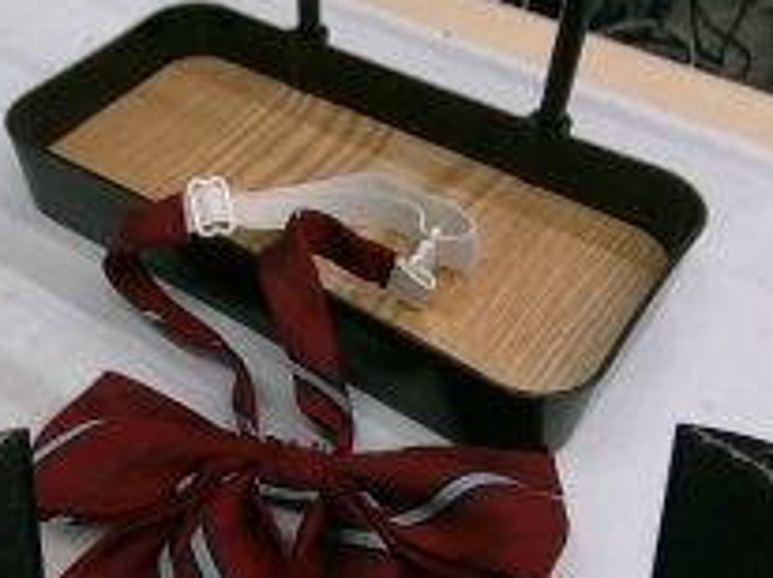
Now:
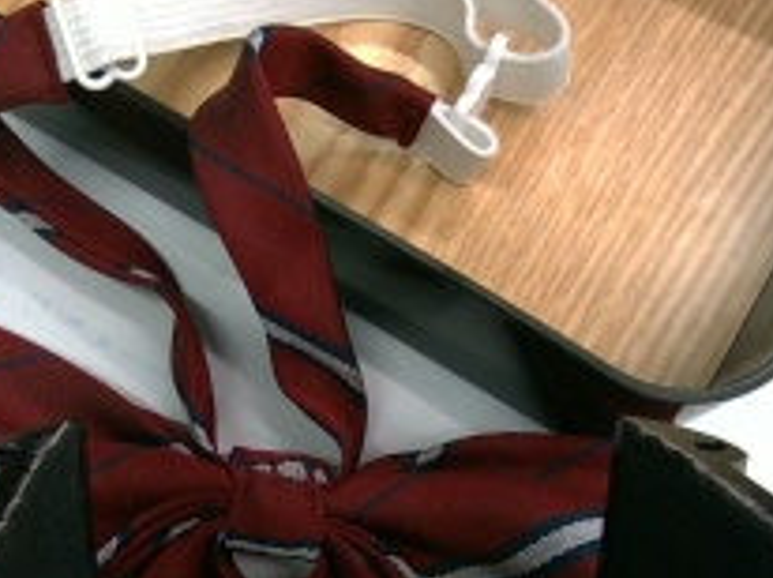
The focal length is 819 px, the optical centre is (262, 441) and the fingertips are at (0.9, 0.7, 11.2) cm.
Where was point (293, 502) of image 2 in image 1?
[303, 462]
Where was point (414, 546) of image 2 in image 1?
[380, 492]
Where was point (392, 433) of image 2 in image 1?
[369, 446]
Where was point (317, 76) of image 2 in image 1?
[332, 243]
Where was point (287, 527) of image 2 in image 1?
[299, 476]
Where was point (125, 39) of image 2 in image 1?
[224, 211]
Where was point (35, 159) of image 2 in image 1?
[157, 286]
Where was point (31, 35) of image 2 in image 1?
[173, 209]
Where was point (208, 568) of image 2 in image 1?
[248, 500]
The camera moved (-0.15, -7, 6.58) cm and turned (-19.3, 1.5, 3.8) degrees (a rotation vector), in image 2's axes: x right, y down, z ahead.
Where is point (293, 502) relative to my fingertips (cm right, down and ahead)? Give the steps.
Same point in image 1: (303, 462)
Lens distortion: small
Corrected for the turn = (303, 462) rotated by (19.3, -1.5, -3.8) degrees = (275, 176)
Shift in y = 176 - 502 = -326 px
Pixels from centre = 176 - 441 = -265 px
Depth = (focal length * move down - pixels from centre * move ahead) / shift = (819 * (-7) - (-265) * 6.58) / (-326) = (-5733 - (-1743.7)) / (-326) = -3989.3 / (-326) = 12.2 cm
Right of the camera = (x - centre x) * depth / focal length = (293 - 262) * 12.2 / 819 = 0.5 cm
Down from the camera = (y - centre y) * depth / focal length = (502 - 441) * 12.2 / 819 = 0.9 cm
From the fingertips = (right, down, depth) - fingertips = (0.5, 0.9, 12.2) - (0.9, 0.7, 11.2) = (-0.4, 0.2, 1.0) cm
Would closing now pinch that exact spot? maybe
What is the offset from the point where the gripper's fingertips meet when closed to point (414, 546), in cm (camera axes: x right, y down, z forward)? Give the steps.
Same point in image 1: (380, 492)
Lens distortion: small
Corrected for the turn = (380, 492) rotated by (19.3, -1.5, -3.8) degrees = (356, 203)
Shift in y = 203 - 546 = -343 px
Pixels from centre = 203 - 441 = -238 px
Depth = (focal length * move down - pixels from centre * move ahead) / shift = (819 * (-7) - (-238) * 6.58) / (-343) = (-5733 - (-1566.04)) / (-343) = -4166.96 / (-343) = 12.1 cm
Right of the camera = (x - centre x) * depth / focal length = (414 - 262) * 12.1 / 819 = 2.2 cm
Down from the camera = (y - centre y) * depth / focal length = (546 - 441) * 12.1 / 819 = 1.6 cm
From the fingertips = (right, down, depth) - fingertips = (2.2, 1.6, 12.1) - (0.9, 0.7, 11.2) = (1.3, 0.9, 0.9) cm
Would closing now pinch that exact spot? maybe
